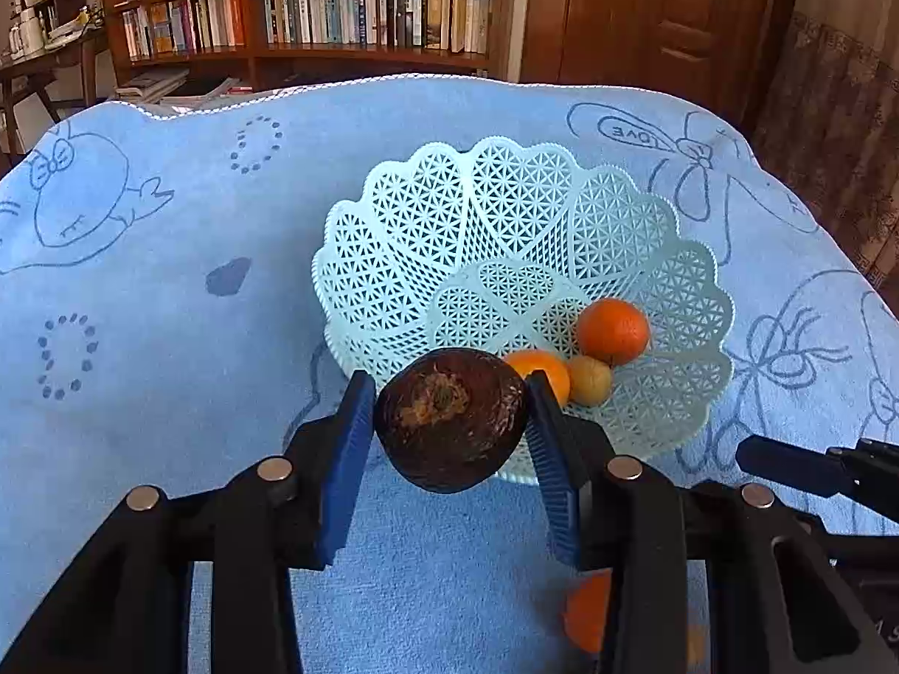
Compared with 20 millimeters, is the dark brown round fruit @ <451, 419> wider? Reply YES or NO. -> YES
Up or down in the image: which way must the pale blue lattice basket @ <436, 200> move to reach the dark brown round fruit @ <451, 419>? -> down
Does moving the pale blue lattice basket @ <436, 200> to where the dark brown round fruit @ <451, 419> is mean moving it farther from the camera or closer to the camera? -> closer
